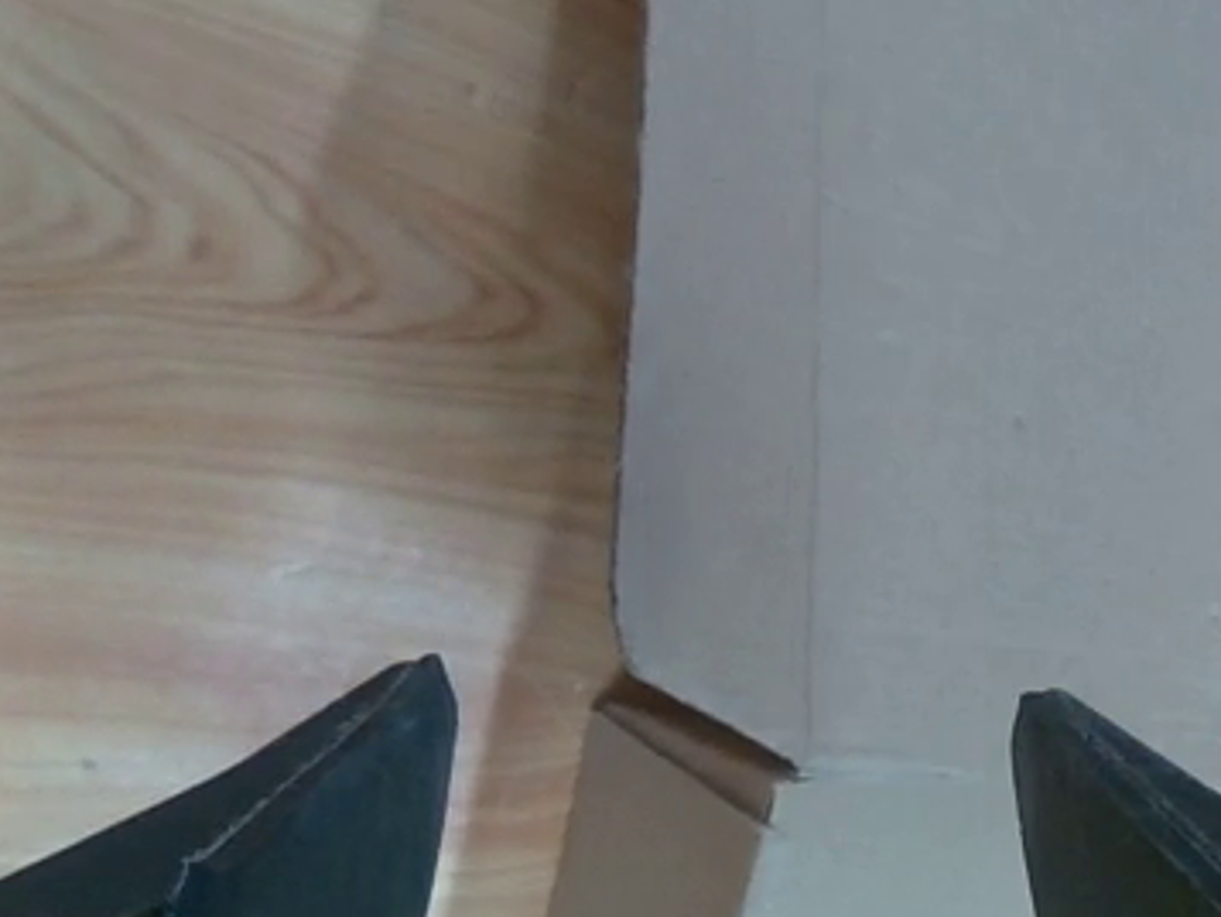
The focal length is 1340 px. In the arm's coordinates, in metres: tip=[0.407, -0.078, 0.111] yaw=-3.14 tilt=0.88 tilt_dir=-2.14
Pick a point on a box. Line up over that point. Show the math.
Box: pixel (1133, 333)
Spot straight below the gripper: (420, 550)
Gap right in the picture ≈ 0.141 m
Gap up in the picture ≈ 0.040 m
Picture right, in the arm's axes = (cos(yaw), sin(yaw)) = (cos(-3.14), sin(-3.14)) = (-1.000, -0.002)
Picture up, in the arm's axes = (-sin(yaw), cos(yaw)) = (0.002, -1.000)
Move = gap right × picture right + gap up × picture up = 0.141 × (-1.000, -0.002) + 0.040 × (0.002, -1.000) = (-0.141, -0.040) m
Goal = tip + move = (0.407, -0.078) + (-0.141, -0.040) = (0.266, -0.118) m
Distance to move = √((-0.141)² + (-0.040)²) = 0.147 m
Lined up already (within 0.02 m)? 0.147 ≥ 0.02, so no
